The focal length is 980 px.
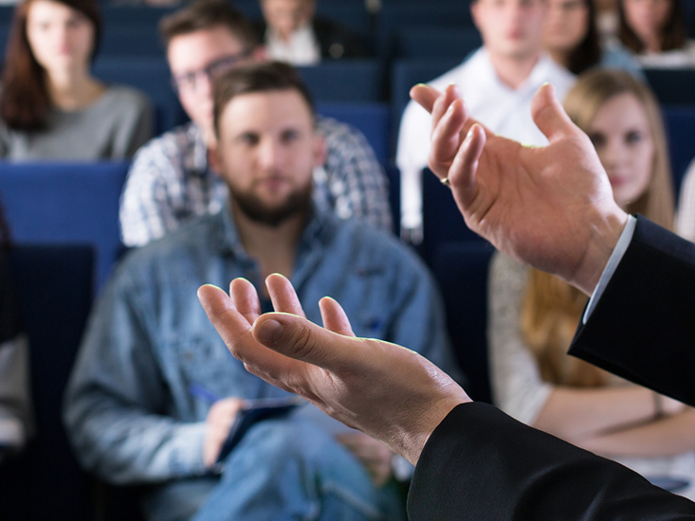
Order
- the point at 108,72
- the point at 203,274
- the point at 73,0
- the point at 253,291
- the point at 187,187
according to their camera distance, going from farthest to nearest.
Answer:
the point at 108,72, the point at 73,0, the point at 187,187, the point at 203,274, the point at 253,291

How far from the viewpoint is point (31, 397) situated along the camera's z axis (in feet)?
4.50

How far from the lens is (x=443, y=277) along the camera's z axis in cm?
149

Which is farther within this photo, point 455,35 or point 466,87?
point 455,35

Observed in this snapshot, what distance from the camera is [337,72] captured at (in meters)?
2.78

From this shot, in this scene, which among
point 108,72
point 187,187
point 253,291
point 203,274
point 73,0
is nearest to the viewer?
point 253,291

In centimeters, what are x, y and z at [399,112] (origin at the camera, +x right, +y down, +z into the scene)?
(14, -40, 264)

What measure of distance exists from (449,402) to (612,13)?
322cm

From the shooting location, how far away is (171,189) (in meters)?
1.74

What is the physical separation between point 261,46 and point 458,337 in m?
0.97

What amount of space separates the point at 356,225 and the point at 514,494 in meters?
1.00

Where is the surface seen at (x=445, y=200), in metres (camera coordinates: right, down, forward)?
(0.18, -0.11, 1.84)

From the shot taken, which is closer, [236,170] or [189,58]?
[236,170]

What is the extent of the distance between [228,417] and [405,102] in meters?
1.62

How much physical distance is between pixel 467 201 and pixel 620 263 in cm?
10

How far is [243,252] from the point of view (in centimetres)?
134

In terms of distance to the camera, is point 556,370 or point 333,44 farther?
point 333,44

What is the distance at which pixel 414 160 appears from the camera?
2088 mm

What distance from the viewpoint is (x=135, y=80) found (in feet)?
9.24

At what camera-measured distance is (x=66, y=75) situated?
2217 mm

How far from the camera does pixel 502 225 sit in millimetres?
640

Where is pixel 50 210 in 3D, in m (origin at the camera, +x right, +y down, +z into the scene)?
(-0.56, -0.09, 1.81)

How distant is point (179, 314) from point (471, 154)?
30.2 inches
